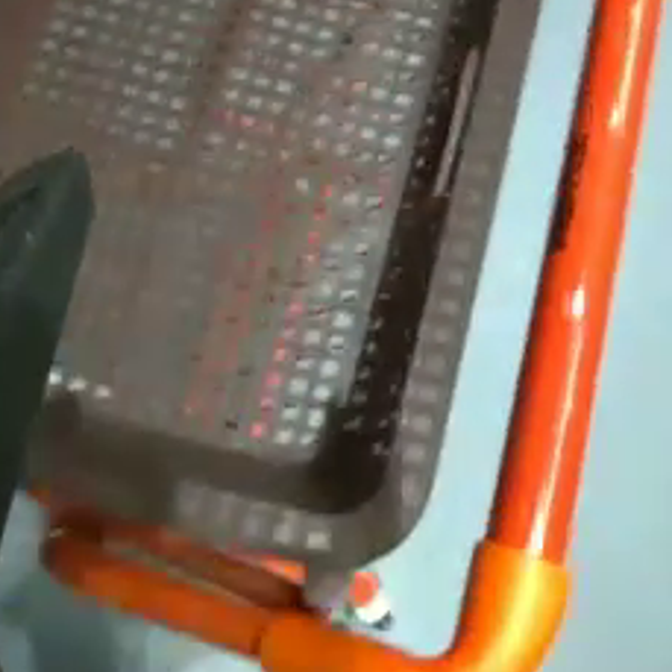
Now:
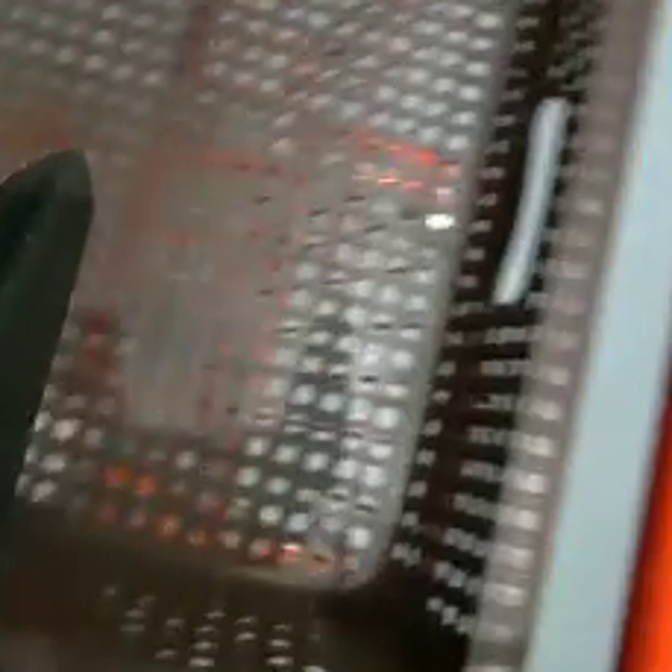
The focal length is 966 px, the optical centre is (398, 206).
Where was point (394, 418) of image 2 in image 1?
[345, 321]
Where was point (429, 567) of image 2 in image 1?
[368, 424]
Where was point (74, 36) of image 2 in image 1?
[88, 19]
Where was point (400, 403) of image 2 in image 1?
[350, 309]
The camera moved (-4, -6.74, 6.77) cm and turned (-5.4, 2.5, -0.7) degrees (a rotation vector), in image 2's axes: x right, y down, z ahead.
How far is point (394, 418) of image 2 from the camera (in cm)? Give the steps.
Match in image 1: (345, 321)
Lens distortion: small
Without the rotation = (345, 321) rotated by (5.4, -2.5, 0.7) degrees = (302, 229)
Shift in y = 229 - 418 = -189 px
Pixels from centre = 229 - 206 = 23 px
Depth = (focal length * move down - pixels from centre * move ahead) / shift = (966 * (-6.74) - 23 * 6.77) / (-189) = (-6510.84 - 155.71) / (-189) = -6666.55 / (-189) = 35.3 cm
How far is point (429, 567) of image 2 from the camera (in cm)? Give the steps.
Match in image 1: (368, 424)
Lens distortion: small
Without the rotation = (368, 424) rotated by (5.4, -2.5, 0.7) degrees = (324, 330)
Shift in y = 330 - 567 = -237 px
Pixels from centre = 330 - 206 = 124 px
Depth = (focal length * move down - pixels from centre * move ahead) / shift = (966 * (-6.74) - 124 * 6.77) / (-237) = (-6510.84 - 839.48) / (-237) = -7350.32 / (-237) = 31.0 cm
